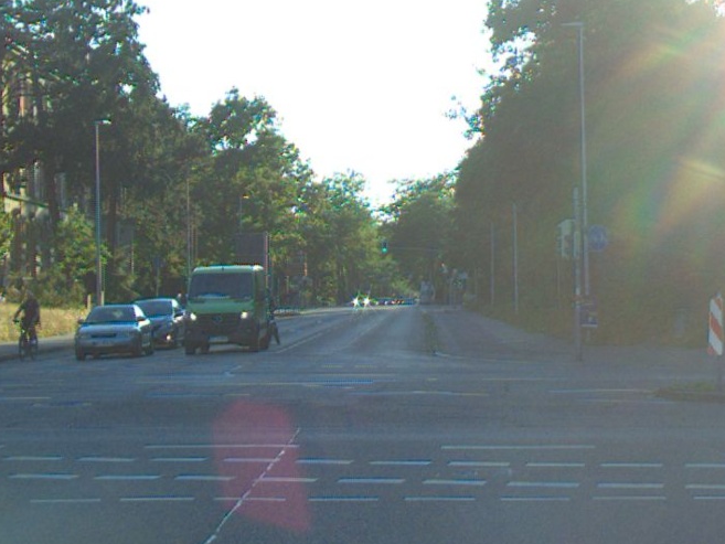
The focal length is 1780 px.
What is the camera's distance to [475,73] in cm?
5786

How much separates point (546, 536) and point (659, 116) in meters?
34.9

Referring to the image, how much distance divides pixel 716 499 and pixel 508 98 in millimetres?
41135

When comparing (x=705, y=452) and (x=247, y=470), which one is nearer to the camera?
(x=247, y=470)

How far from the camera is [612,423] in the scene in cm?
2056

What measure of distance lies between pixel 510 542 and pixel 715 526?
1536 mm

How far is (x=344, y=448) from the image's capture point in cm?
1768

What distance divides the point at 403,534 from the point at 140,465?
5.32 metres

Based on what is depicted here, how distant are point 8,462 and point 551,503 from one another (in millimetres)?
5879

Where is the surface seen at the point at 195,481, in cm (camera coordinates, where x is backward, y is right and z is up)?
(-1472, -136, -164)

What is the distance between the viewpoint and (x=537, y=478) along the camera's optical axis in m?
14.7

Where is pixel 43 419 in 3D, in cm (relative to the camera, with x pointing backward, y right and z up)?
(-2200, -387, -172)

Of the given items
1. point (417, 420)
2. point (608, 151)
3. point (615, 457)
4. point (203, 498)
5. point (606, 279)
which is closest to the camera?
point (203, 498)

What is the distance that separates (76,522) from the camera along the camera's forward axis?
40.1ft

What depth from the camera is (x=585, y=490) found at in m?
13.7

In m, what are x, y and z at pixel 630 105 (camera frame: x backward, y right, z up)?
(-52.90, 8.03, 4.74)

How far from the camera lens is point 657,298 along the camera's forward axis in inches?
1866

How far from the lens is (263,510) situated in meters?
12.8

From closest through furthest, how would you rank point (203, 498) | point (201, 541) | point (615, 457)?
point (201, 541) → point (203, 498) → point (615, 457)

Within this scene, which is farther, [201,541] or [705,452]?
[705,452]

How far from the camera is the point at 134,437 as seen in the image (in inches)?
765

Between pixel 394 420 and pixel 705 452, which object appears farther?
pixel 394 420

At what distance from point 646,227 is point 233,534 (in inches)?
1461
